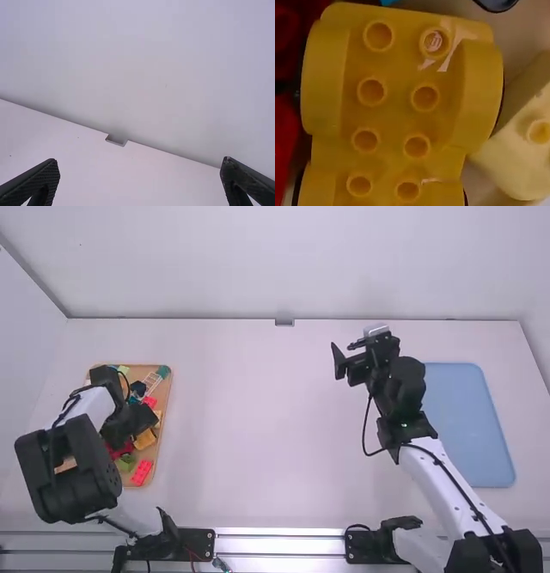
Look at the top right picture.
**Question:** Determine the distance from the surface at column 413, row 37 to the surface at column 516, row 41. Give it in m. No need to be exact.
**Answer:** Around 0.04 metres, point to point.

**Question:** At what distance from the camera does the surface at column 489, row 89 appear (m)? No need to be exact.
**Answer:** Maybe 0.09 metres.

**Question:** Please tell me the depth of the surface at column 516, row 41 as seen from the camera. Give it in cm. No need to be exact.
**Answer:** Somewhere near 12 centimetres.

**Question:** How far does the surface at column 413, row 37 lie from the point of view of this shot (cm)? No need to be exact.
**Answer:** I'd estimate 9 centimetres.

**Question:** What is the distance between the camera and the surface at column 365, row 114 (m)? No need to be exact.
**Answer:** It's about 0.10 metres away.

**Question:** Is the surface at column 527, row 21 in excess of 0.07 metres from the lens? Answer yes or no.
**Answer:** Yes

